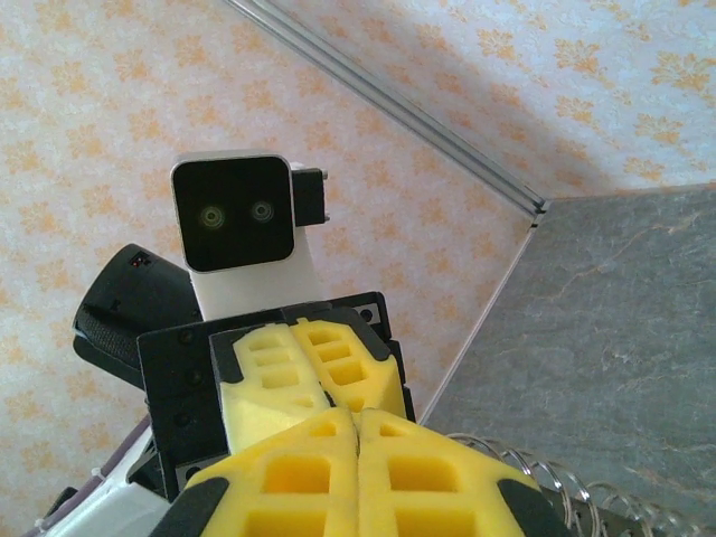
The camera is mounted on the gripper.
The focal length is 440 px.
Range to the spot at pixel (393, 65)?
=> The z-distance from the camera to the spot at pixel (393, 65) is 26.3 inches.
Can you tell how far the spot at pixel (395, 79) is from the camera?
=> In this image, the depth of the spot at pixel (395, 79) is roughly 27.8 inches.
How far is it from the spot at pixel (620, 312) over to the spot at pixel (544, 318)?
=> Straight-line distance, the spot at pixel (620, 312) to the spot at pixel (544, 318): 4.8 inches.
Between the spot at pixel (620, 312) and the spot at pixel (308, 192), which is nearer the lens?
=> Comparing the spot at pixel (308, 192) and the spot at pixel (620, 312), the smaller distance from the camera belongs to the spot at pixel (308, 192).
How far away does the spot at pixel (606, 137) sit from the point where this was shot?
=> The depth of the spot at pixel (606, 137) is 21.0 inches.
